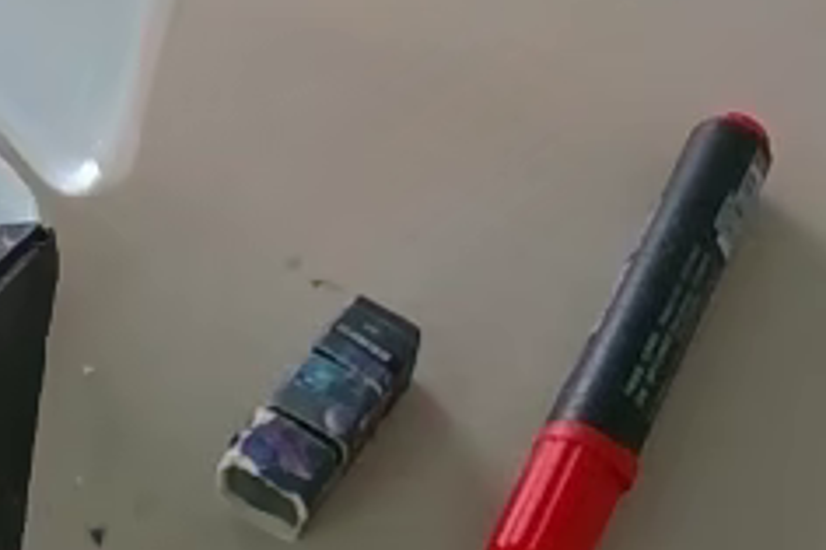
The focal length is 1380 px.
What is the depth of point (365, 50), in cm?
31.7
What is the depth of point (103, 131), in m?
0.247
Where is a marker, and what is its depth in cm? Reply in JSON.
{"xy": [579, 474], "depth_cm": 23.2}
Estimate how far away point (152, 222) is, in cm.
28.0
